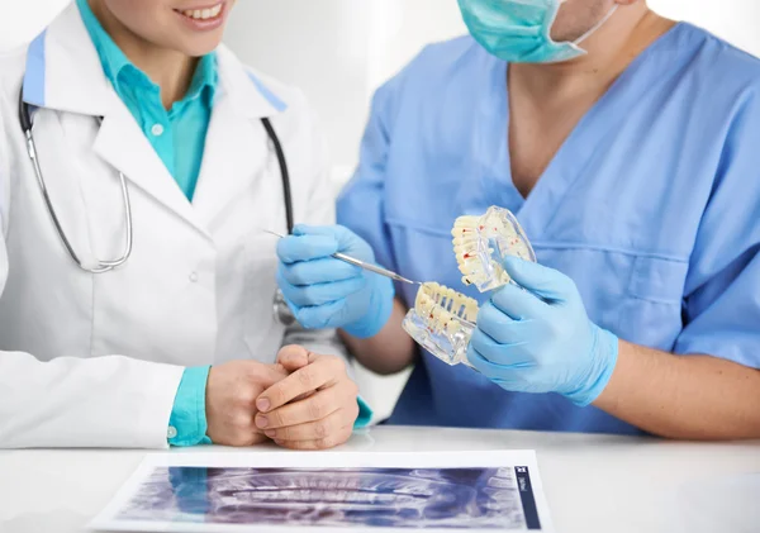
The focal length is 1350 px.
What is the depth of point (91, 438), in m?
1.156
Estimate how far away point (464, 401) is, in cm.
137.5
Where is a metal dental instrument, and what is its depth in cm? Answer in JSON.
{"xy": [362, 265], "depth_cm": 122.5}
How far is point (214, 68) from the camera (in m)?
1.379
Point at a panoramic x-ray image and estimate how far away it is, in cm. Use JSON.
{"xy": [332, 498], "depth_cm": 103.1}
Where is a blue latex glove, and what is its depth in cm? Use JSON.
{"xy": [542, 337], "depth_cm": 111.1}
